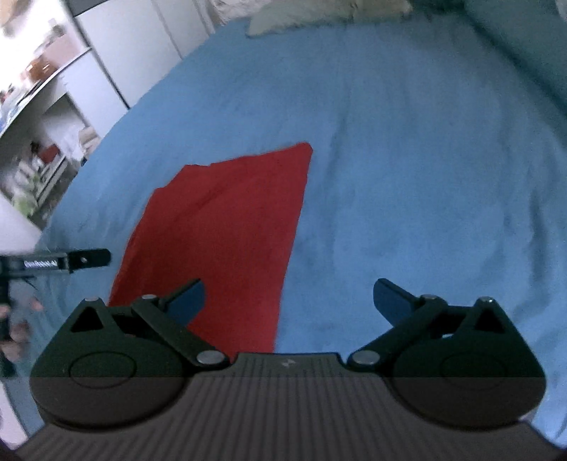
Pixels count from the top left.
In this photo, of pixel (330, 440) and pixel (373, 86), the more distant one is pixel (373, 86).
Depth-wise, of pixel (317, 49) and pixel (336, 167), the nearer is pixel (336, 167).
The scene depth at pixel (206, 261) is 30.9 centimeters.
Looking through the camera, pixel (344, 237) is about 28.8 centimeters away.
In camera coordinates, pixel (303, 319) has a depth of 24.5 centimeters.
